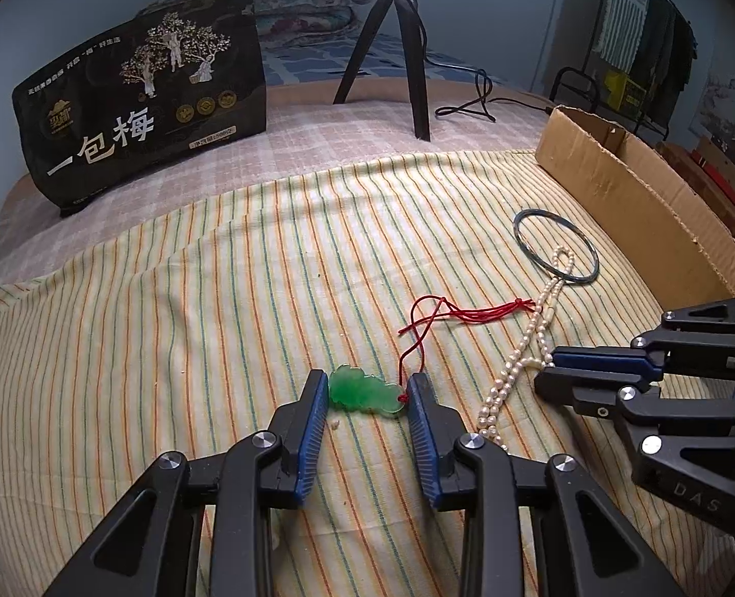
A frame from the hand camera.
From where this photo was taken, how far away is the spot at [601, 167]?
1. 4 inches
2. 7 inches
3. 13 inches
2
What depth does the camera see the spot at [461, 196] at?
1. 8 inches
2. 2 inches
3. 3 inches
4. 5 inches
1
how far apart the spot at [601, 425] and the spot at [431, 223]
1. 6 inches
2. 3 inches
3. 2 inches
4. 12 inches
1
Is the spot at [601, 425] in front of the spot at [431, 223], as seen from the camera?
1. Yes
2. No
1
